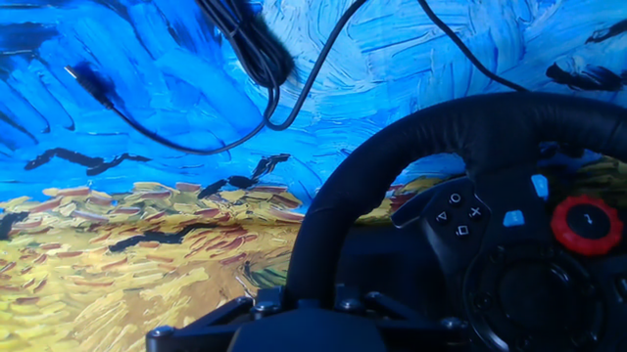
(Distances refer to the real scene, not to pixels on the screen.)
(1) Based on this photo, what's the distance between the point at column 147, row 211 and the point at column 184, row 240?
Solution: ~4.4 cm
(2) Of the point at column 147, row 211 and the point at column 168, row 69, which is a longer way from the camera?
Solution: the point at column 147, row 211
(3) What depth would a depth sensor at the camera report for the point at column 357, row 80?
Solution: ~34.6 cm
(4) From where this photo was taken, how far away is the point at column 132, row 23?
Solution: ~34.3 cm
